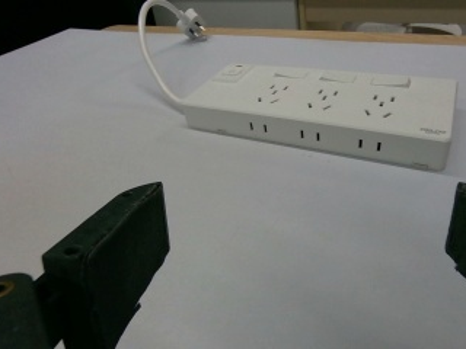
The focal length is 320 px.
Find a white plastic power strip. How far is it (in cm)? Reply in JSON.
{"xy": [374, 117], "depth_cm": 22.1}
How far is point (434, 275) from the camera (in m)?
0.153
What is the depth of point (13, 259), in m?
0.192
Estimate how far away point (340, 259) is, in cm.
16.6
